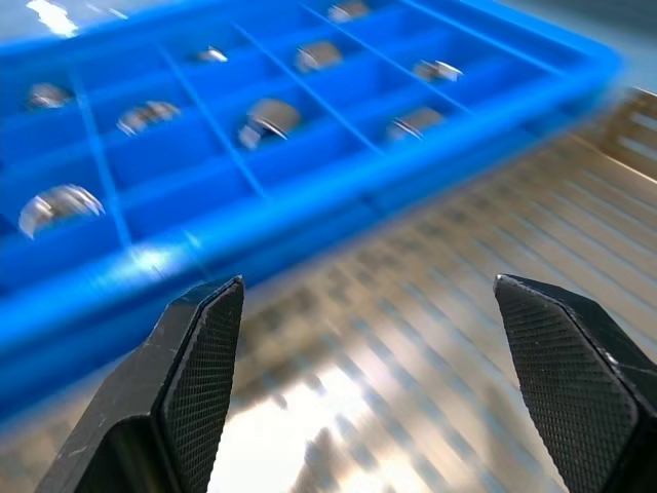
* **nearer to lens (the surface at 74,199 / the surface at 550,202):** surface at 74,199
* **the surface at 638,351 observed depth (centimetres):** 6.4
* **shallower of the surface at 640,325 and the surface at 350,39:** surface at 640,325
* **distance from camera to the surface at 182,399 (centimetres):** 6.3
